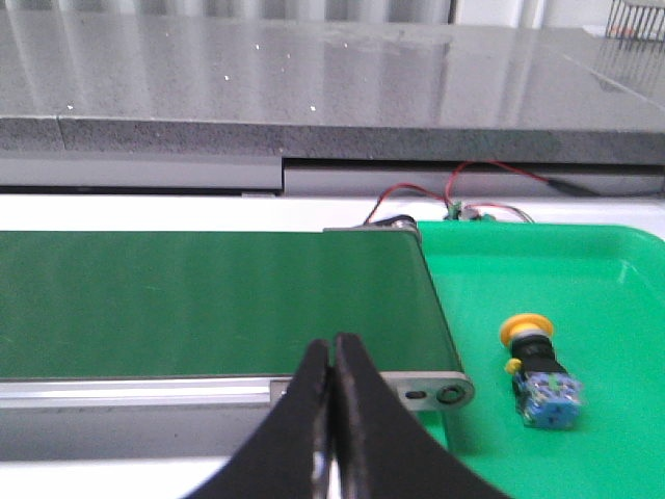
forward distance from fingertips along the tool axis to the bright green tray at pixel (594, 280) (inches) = 13.1
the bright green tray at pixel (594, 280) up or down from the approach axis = down
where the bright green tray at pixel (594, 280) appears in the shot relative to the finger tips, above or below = above
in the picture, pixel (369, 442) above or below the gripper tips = below
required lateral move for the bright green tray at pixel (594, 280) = right
